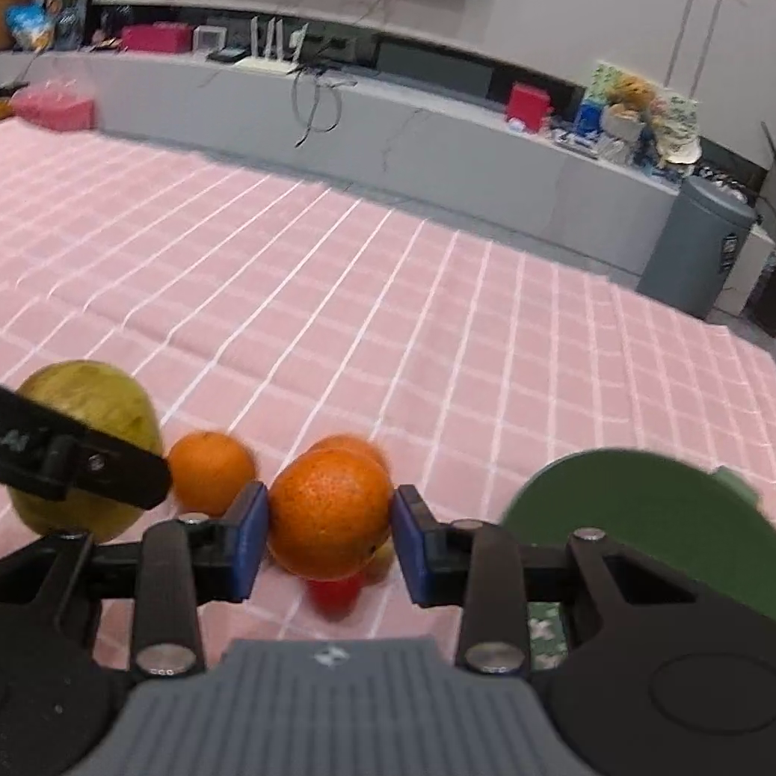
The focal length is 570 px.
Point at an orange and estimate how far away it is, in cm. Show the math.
Location: (213, 466)
Endpoints: (178, 501), (235, 439)
Size in the image = √((235 − 178)² + (501 − 439)²) = 84 px
True size ≈ 4.1 cm
Distance from the camera = focal length × true size ÷ size in the image = 570 × 4.1 ÷ 84 = 27.8 cm
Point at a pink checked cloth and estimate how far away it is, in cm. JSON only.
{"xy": [279, 311], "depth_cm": 41.2}
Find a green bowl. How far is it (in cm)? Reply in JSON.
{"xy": [691, 520], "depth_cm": 23.4}
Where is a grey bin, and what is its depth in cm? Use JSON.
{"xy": [707, 226], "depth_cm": 117.6}
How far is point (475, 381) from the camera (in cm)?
38.0
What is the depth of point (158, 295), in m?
0.405
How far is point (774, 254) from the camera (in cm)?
140.4
